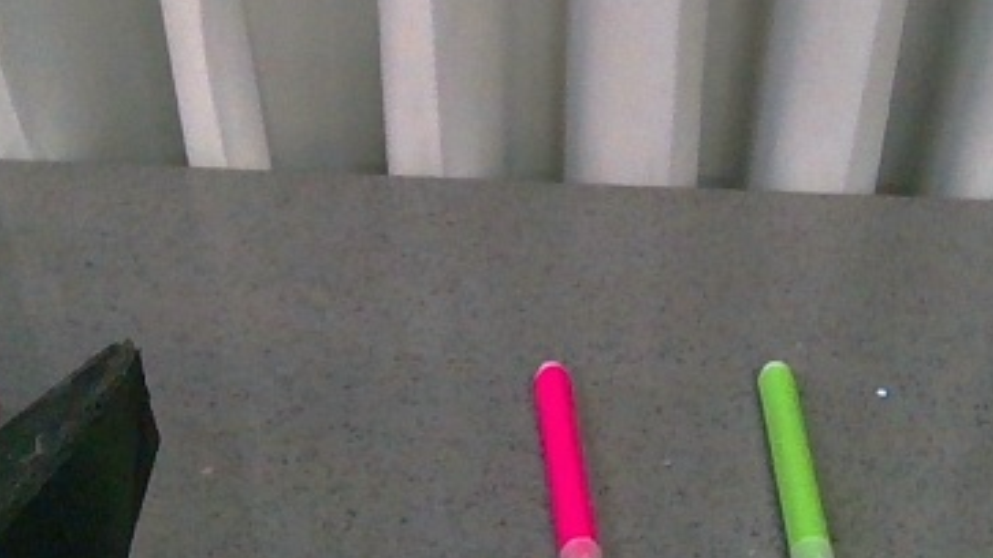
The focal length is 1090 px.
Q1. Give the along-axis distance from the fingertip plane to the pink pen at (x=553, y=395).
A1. around 0.277 metres

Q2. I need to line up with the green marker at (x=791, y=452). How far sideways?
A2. right by 0.112 metres

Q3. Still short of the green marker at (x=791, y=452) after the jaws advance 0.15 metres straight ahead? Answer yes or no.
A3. yes

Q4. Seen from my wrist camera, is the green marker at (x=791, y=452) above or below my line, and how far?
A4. down by 0.261 metres

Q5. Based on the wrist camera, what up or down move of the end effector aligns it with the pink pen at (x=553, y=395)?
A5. down by 0.263 metres

